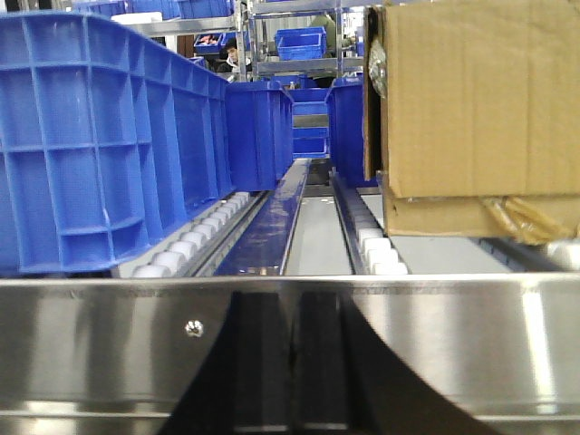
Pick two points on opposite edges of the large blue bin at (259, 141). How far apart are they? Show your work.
Actual span: about 17.3 cm
Opposite edges: (258, 81), (260, 189)
Span in pixels = sqrt((260 - 258)^2 + (189 - 81)^2) = 108 px
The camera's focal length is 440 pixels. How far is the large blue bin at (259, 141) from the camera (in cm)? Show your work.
Depth = focal length * actual span / span in pixels = 440 * 17.3 / 108 = 70.5 cm
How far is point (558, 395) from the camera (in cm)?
23.0
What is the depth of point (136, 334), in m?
0.23
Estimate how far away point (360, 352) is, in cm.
8.8
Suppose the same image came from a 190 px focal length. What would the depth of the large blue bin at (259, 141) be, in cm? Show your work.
Depth = focal length * actual span / span in pixels = 190 * 17.3 / 108 = 30.4 cm
